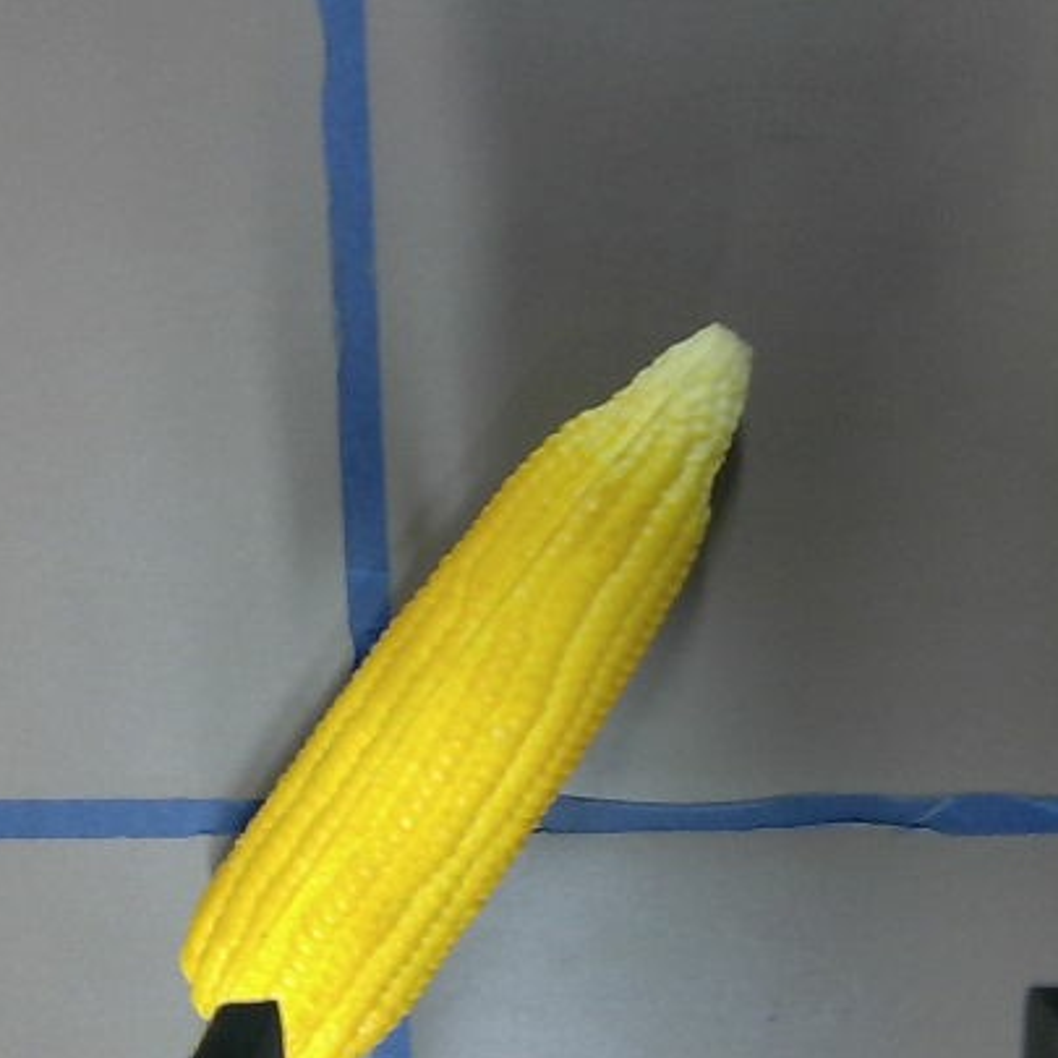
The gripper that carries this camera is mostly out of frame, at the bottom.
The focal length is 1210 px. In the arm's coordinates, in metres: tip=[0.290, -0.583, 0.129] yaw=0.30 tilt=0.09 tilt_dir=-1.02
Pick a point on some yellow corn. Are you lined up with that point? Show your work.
Yellow corn: pixel (479, 717)
Spot straight below the gripper: (597, 765)
Offset right in the image ≈ -0.025 m
Offset up in the image ≈ 0.015 m
Image right, in the arm's axes = (cos(yaw), sin(yaw)) = (cos(0.30), sin(0.30)) = (0.955, 0.296)
Image up, in the arm's axes = (-sin(yaw), cos(yaw)) = (-0.296, 0.955)
Move = offset right × image right + offset up × image up = -0.025 × (0.955, 0.296) + 0.015 × (-0.296, 0.955) = (-0.028, 0.007) m
Target = tip + move = (0.290, -0.583) + (-0.028, 0.007) = (0.262, -0.576) m
Distance to move = √((-0.028)² + 0.007²) = 0.029 m
Lined up (within 0.02 m)? 0.029 ≥ 0.02, so no
